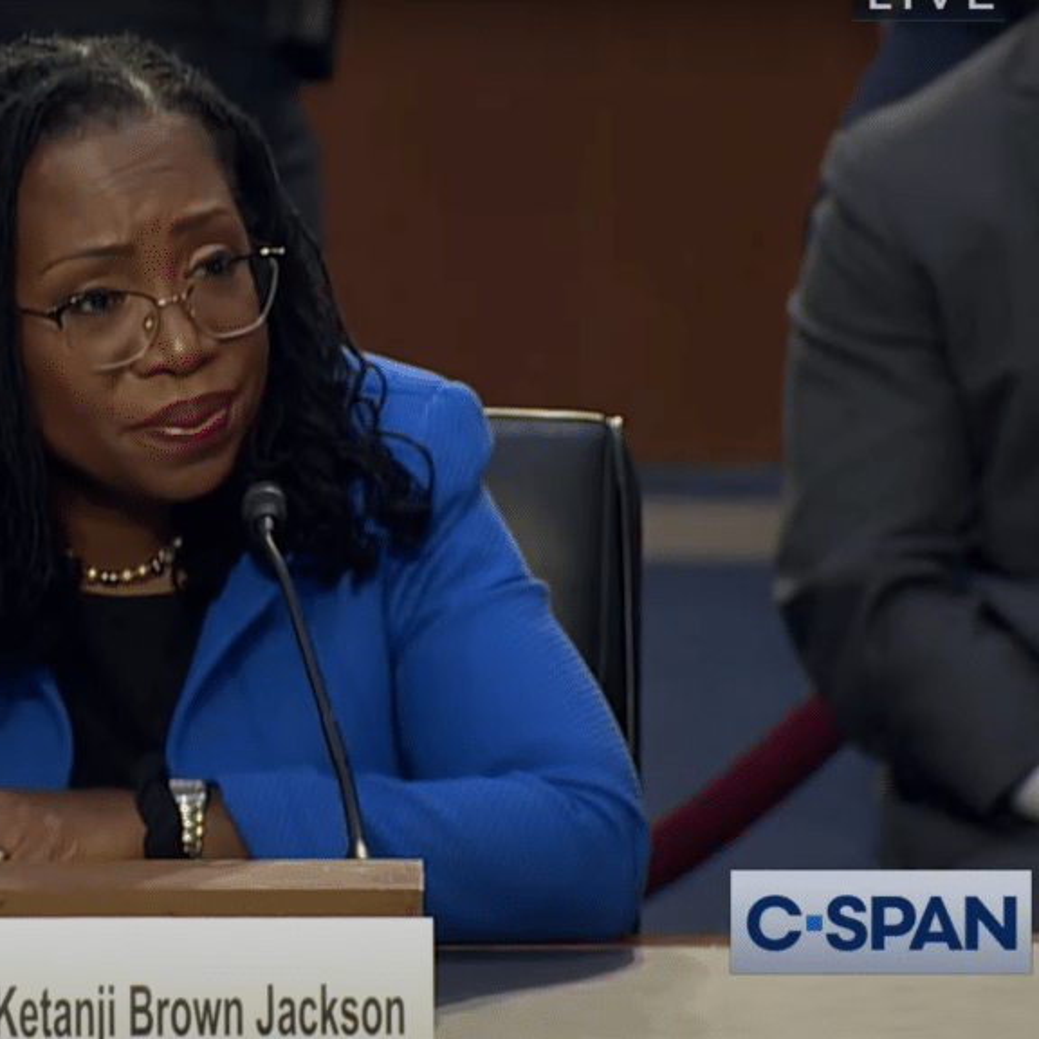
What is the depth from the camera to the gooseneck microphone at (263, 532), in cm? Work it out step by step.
Edges: (258, 481), (351, 858)
Physical size across the view ≈ 20.2 cm
Size in the image = √((351 − 258)² + (858 − 481)²) = 388 px
Focal length ≈ 19340 px
Depth = focal length × physical size / size in the image = 19340 × 20.2 / 388 = 1006.9 cm
